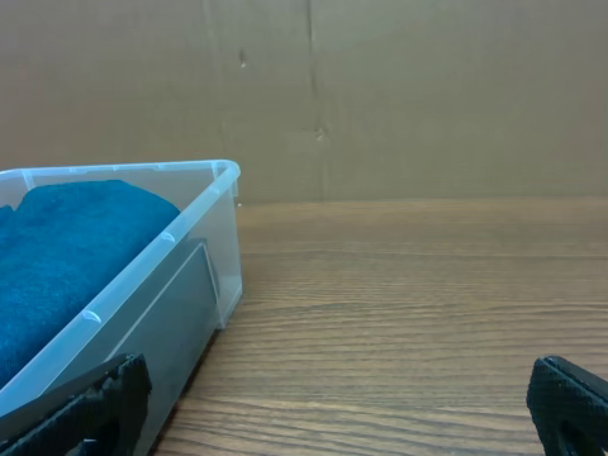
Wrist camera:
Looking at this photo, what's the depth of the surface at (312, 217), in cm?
approximately 59.9 cm
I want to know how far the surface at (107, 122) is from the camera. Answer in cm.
approximately 66.5 cm
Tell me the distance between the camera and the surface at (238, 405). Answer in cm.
approximately 31.6 cm
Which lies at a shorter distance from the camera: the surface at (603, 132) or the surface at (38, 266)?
the surface at (38, 266)
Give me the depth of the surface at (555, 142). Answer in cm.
approximately 54.5 cm
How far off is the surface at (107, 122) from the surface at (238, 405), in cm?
approximately 52.7 cm
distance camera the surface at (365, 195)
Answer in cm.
approximately 63.4 cm
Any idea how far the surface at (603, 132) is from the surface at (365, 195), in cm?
approximately 34.3 cm
